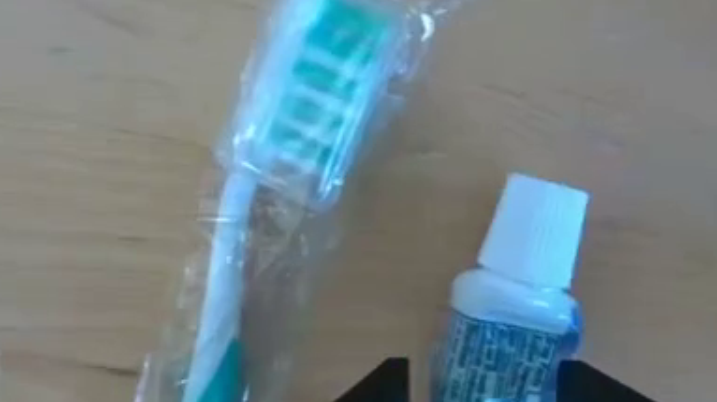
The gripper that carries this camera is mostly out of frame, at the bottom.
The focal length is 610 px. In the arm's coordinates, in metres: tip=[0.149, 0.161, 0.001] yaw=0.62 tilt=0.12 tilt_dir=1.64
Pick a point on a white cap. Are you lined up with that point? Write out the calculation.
White cap: pixel (534, 232)
Spot straight below the gripper: (492, 386)
Gap right in the image ≈ 0.007 m
Gap up in the image ≈ 0.027 m
Image right, in the arm's axes = (cos(yaw), sin(yaw)) = (cos(0.62), sin(0.62)) = (0.814, 0.581)
Image up, in the arm's axes = (-sin(yaw), cos(yaw)) = (-0.581, 0.814)
Move = gap right × image right + gap up × image up = 0.007 × (0.814, 0.581) + 0.027 × (-0.581, 0.814) = (-0.010, 0.026) m
Target = tip + move = (0.149, 0.161) + (-0.010, 0.026) = (0.139, 0.187) m
Length of the move = √((-0.010)² + 0.026²) = 0.028 m
Lined up (within 0.02 m)? 0.028 ≥ 0.02, so no
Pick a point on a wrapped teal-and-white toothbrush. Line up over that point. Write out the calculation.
Wrapped teal-and-white toothbrush: pixel (278, 184)
Spot straight below the gripper: (492, 386)
Gap right in the image ≈ -0.039 m
Gap up in the image ≈ 0.035 m
Image right, in the arm's axes = (cos(yaw), sin(yaw)) = (cos(0.62), sin(0.62)) = (0.814, 0.581)
Image up, in the arm's axes = (-sin(yaw), cos(yaw)) = (-0.581, 0.814)
Move = gap right × image right + gap up × image up = -0.039 × (0.814, 0.581) + 0.035 × (-0.581, 0.814) = (-0.052, 0.006) m
Target = tip + move = (0.149, 0.161) + (-0.052, 0.006) = (0.097, 0.167) m
Length of the move = √((-0.052)² + 0.006²) = 0.052 m
Already lined up (within 0.02 m)? 0.052 ≥ 0.02, so no
